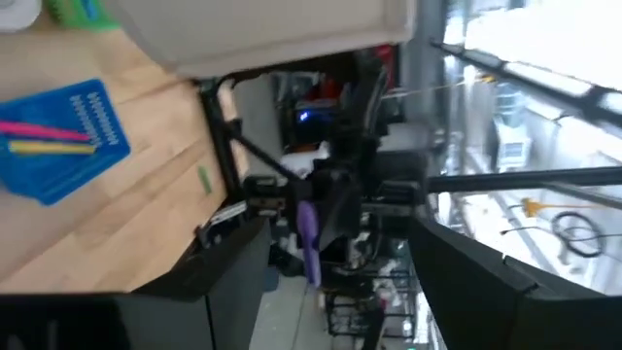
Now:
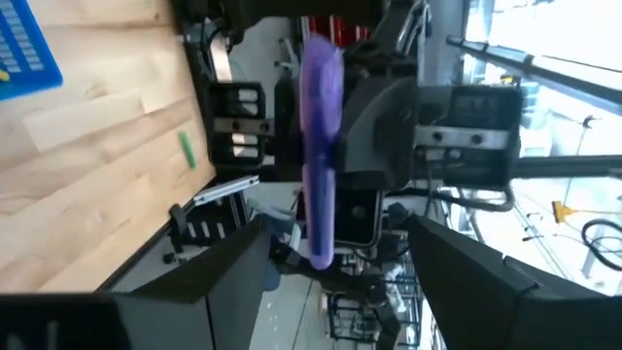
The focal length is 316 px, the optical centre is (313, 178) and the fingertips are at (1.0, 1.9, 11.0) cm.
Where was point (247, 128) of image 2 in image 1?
[269, 203]
